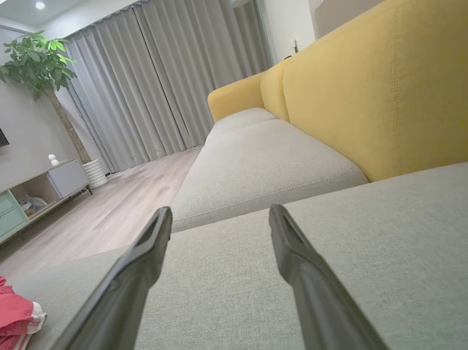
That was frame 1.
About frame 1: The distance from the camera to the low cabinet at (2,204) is 5.9 feet.
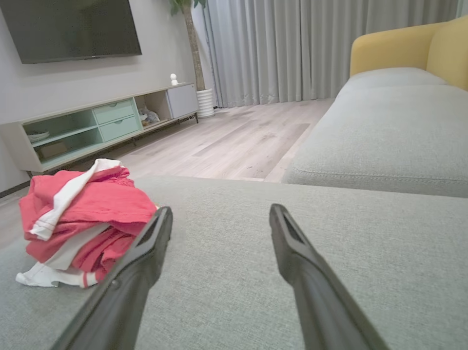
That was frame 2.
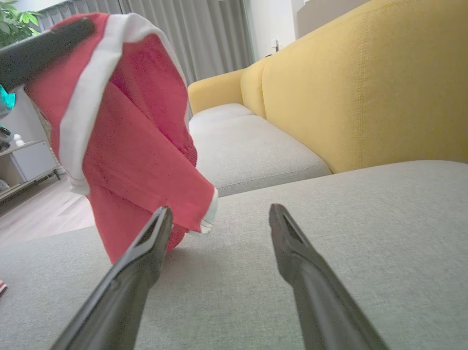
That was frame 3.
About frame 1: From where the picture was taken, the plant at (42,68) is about 8.6 feet away.
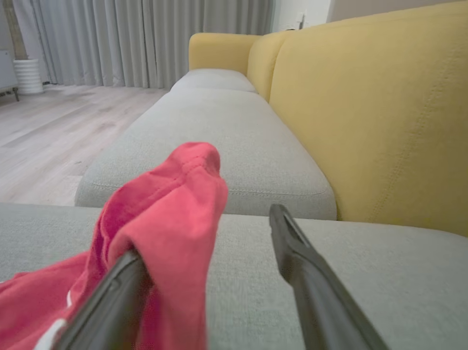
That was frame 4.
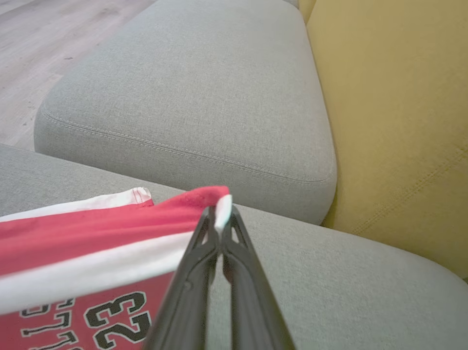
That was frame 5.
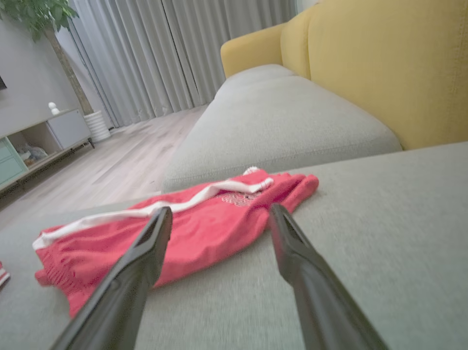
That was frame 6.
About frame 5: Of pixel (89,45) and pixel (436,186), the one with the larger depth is pixel (89,45).
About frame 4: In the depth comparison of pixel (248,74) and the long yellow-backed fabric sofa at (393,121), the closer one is the long yellow-backed fabric sofa at (393,121).
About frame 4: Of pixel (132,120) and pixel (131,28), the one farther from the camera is pixel (131,28).
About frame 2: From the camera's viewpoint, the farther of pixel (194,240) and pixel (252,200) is pixel (252,200).
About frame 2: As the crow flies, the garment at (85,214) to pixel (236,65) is 12.6 feet.
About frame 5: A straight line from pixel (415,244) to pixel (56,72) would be 4.4 feet long.
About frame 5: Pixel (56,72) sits 3.3 feet from the camera.
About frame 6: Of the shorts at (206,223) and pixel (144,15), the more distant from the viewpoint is pixel (144,15).
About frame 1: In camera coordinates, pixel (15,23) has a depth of 9.4 feet.
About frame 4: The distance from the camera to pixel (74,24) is 9.6 feet.
